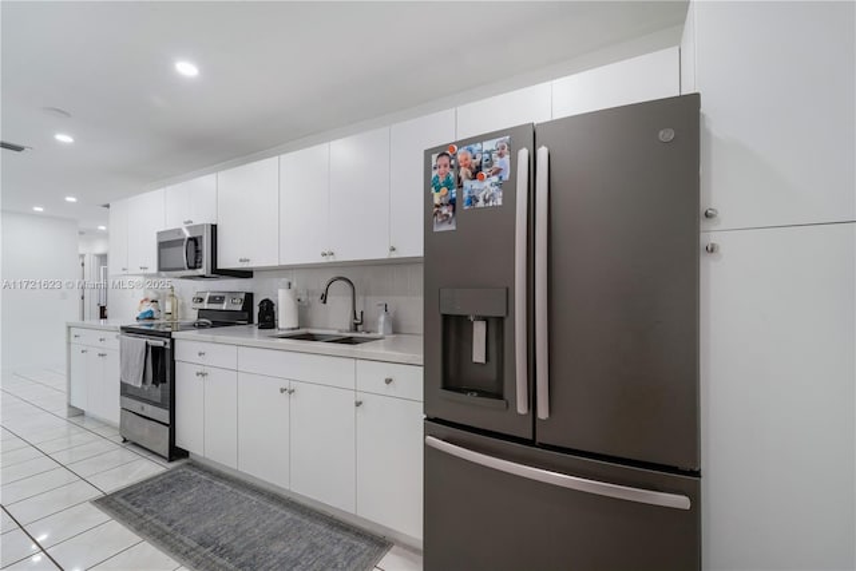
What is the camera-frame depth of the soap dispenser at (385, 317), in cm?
228.5
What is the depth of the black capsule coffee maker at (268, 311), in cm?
267.2
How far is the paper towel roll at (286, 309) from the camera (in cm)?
258.0
